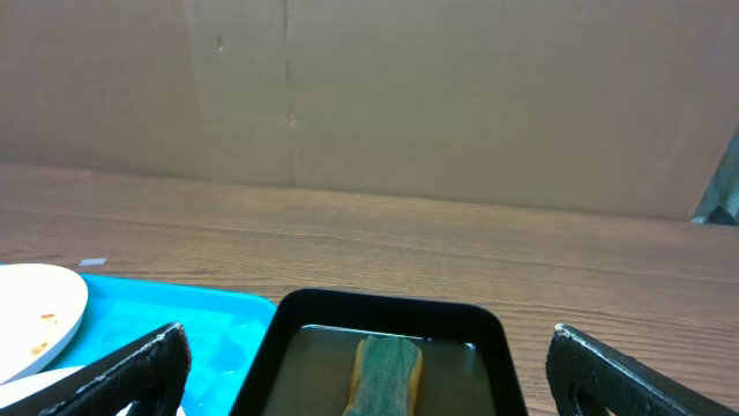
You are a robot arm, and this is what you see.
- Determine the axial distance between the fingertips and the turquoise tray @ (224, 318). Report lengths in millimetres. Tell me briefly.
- Around 206 mm forward.
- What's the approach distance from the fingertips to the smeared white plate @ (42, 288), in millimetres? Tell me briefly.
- Approximately 218 mm.
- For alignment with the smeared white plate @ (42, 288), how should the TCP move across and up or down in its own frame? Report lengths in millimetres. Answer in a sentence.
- Move 314 mm to the left and 149 mm down.
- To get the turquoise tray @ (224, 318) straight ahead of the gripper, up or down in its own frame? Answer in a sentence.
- In the tool frame, pointing straight at the turquoise tray @ (224, 318) requires the gripper to move down.
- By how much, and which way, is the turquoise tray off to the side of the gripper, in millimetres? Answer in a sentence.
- I'd say 136 mm to the left.
